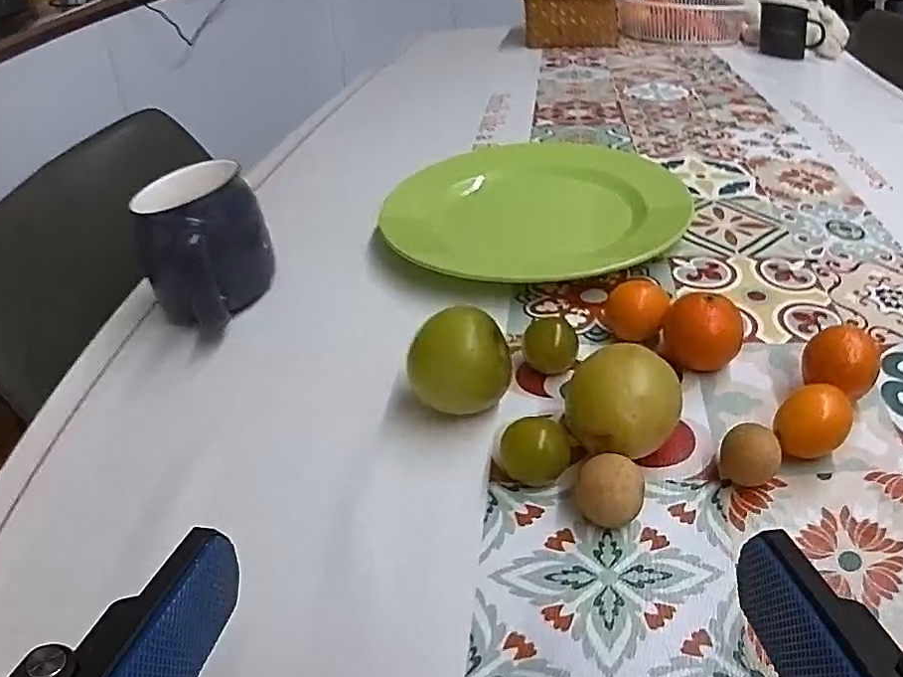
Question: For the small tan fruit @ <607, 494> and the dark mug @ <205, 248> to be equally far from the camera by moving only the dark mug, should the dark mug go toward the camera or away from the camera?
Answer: toward the camera

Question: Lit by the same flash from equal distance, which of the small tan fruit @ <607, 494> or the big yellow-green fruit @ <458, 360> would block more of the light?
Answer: the big yellow-green fruit

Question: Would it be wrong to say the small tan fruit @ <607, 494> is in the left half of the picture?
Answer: yes

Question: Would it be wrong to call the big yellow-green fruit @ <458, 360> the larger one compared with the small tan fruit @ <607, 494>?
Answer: no

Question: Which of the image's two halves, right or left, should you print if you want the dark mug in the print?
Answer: left

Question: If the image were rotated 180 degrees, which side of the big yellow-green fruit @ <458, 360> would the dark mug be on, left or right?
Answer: right

